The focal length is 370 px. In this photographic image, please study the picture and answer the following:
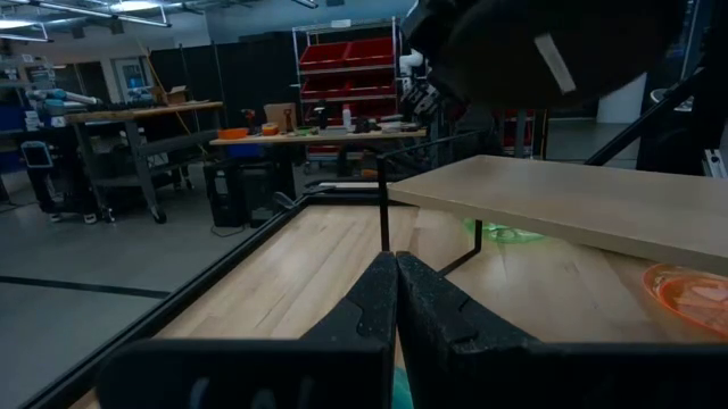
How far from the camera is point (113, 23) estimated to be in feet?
15.430

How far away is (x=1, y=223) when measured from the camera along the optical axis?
3890 millimetres

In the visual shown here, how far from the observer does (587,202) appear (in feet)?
0.982

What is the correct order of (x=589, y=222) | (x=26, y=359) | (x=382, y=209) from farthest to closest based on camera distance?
(x=26, y=359) > (x=382, y=209) > (x=589, y=222)

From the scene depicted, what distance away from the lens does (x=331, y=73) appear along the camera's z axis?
3725 mm

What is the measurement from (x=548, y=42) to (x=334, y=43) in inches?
154.47

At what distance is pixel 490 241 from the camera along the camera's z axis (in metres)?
0.593

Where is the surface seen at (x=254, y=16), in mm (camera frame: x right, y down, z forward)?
(-1420, -2424, 4614)

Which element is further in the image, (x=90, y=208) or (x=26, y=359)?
(x=90, y=208)

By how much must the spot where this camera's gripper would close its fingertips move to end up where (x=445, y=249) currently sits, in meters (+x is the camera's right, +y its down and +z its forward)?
(0.112, 0.045, 0.462)

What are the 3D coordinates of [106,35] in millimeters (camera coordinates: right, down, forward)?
(-3373, -2238, 4716)

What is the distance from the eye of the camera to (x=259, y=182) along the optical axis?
306.2 centimetres

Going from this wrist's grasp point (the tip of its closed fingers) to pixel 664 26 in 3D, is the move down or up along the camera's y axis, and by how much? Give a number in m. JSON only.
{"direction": "up", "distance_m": 0.156}

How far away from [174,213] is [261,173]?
1438mm

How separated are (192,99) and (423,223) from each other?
13.120ft

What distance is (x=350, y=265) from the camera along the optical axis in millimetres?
543

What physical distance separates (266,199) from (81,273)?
1426 millimetres

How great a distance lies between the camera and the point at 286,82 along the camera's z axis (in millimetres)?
4052

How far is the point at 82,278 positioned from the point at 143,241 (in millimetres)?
628

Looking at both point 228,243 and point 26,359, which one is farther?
point 228,243

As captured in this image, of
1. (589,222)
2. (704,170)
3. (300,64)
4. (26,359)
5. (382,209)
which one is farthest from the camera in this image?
(300,64)

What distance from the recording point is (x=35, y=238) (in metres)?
3.424

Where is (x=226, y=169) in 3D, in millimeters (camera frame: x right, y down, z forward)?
(-1169, -322, 3075)

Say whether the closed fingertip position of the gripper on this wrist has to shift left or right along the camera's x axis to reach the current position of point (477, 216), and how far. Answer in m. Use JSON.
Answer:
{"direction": "right", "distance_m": 0.084}

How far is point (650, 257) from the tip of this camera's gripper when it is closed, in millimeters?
205

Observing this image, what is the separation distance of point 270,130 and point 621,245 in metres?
3.186
